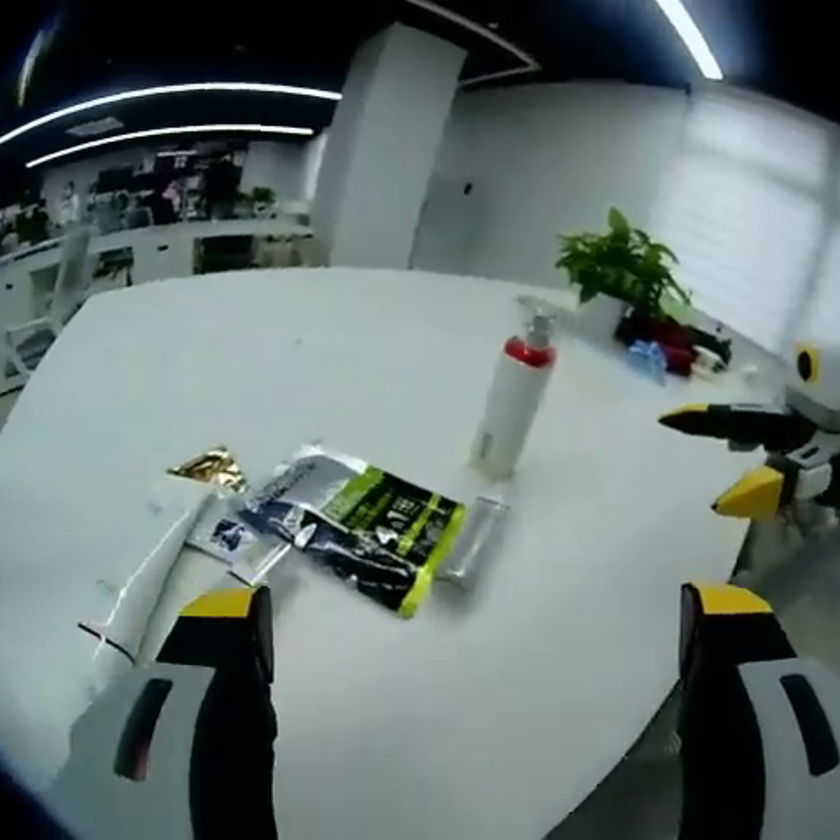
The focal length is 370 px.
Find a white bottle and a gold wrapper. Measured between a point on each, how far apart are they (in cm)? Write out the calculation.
White bottle: pixel (527, 357), depth ~ 29.0 cm
Gold wrapper: pixel (216, 468), depth ~ 26.2 cm
Difference in the image plane ~ 27.7 cm
Depth difference = 29.0 - 26.2 = 2.8 cm
Total distance = sqrt(difference in the image plane**2 + depth difference**2) = sqrt(27.7**2 + 2.8**2) = 27.8 cm
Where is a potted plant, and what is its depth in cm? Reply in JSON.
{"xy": [616, 266], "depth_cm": 89.8}
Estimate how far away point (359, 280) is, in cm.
88.7
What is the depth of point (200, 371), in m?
0.373
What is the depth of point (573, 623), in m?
0.232
